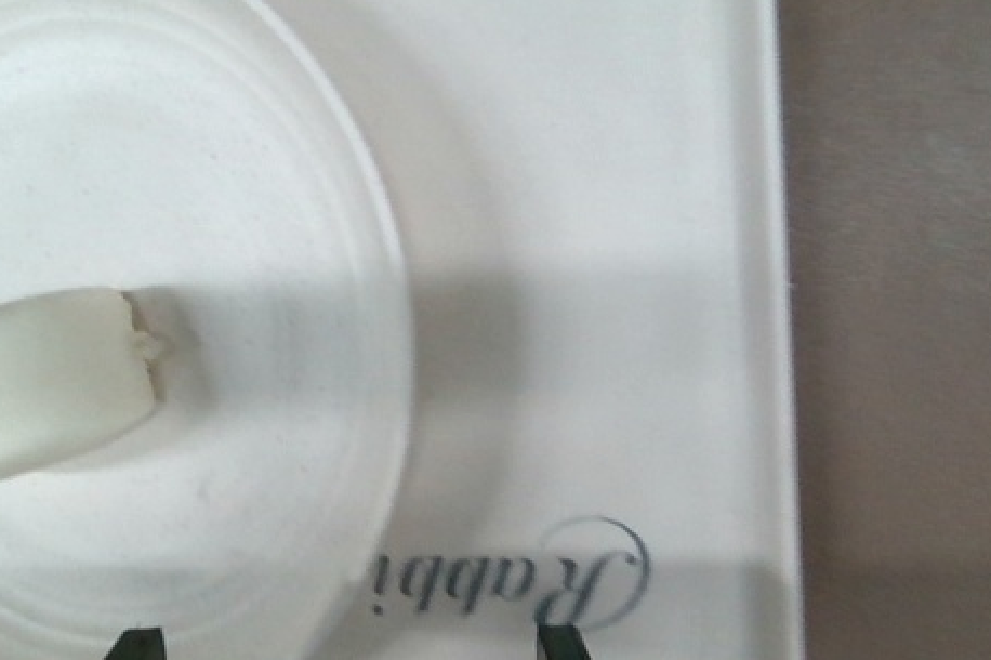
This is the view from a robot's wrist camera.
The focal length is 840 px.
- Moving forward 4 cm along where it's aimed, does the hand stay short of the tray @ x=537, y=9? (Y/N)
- N
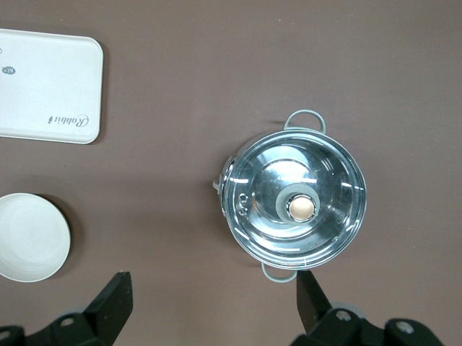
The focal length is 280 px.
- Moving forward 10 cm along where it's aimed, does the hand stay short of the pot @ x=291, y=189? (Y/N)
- Y
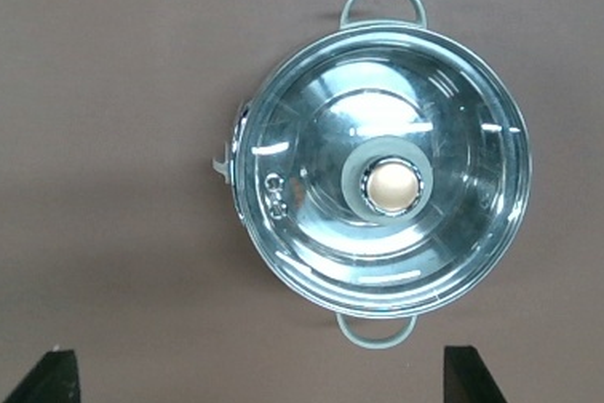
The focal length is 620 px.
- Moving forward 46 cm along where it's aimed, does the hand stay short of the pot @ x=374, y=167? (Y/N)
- N
